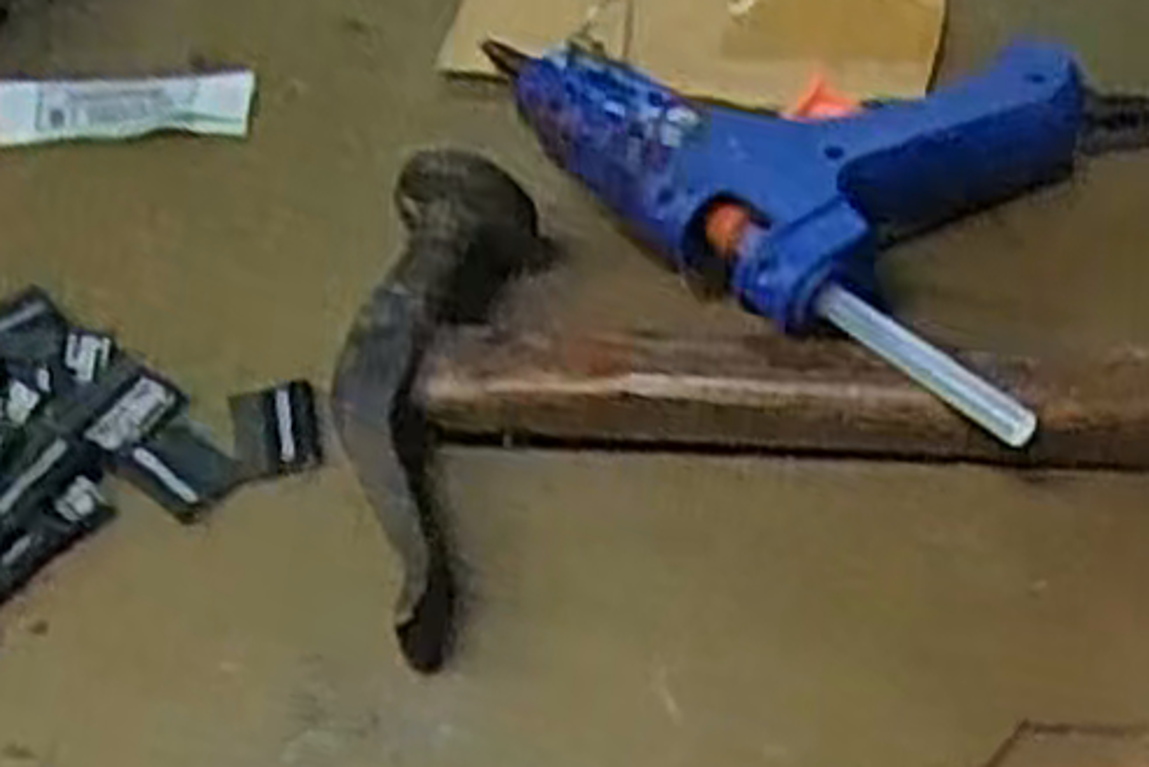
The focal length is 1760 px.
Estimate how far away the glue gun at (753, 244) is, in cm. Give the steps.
Opposite edges: (513, 104), (1091, 104)
True size ≈ 13.5 cm
Apparent size = 1091 - 513 = 578 px
Depth = focal length · true size / apparent size = 1760 · 13.5 / 578 = 41.1 cm
